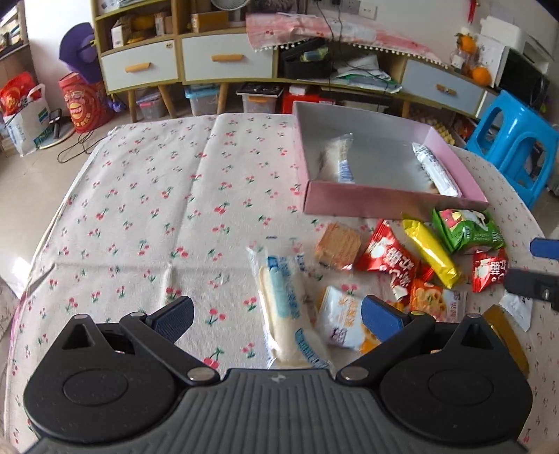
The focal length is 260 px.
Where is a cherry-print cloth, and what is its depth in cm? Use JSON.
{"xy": [157, 210], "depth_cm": 26.9}
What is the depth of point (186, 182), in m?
0.30
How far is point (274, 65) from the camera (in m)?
0.87
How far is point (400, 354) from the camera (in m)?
0.07
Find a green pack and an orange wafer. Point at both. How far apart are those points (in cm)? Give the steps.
Green pack: at (468, 230), depth ≈ 22.5 cm
Orange wafer: at (337, 246), depth ≈ 22.5 cm
Offset in the image plane ≈ 15.3 cm
Depth offset = 22.5 - 22.5 = 0.0 cm
Total distance = sqrt(offset in the image plane^2 + depth offset^2) = sqrt(15.3^2 + 0.0^2) = 15.3 cm
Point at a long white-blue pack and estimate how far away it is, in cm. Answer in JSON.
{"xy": [290, 307], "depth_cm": 18.7}
